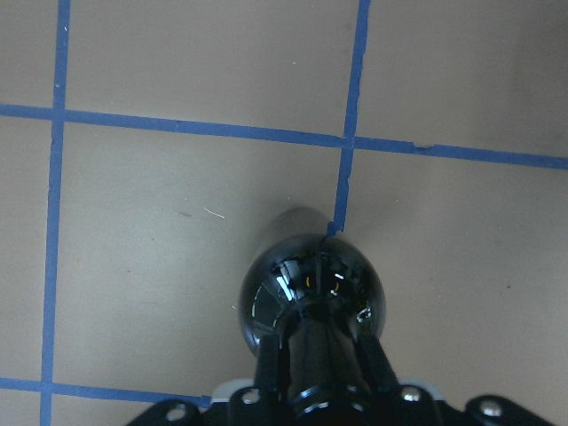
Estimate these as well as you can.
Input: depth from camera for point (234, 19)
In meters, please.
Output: ~0.331 meters
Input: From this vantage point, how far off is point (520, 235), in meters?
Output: ~0.350 meters
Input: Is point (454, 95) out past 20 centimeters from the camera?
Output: yep
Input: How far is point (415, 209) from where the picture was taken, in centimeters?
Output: ~34.8 centimeters
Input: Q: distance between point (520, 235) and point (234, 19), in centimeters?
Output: ~30.0 centimeters
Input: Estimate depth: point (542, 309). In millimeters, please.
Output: ~357 millimeters
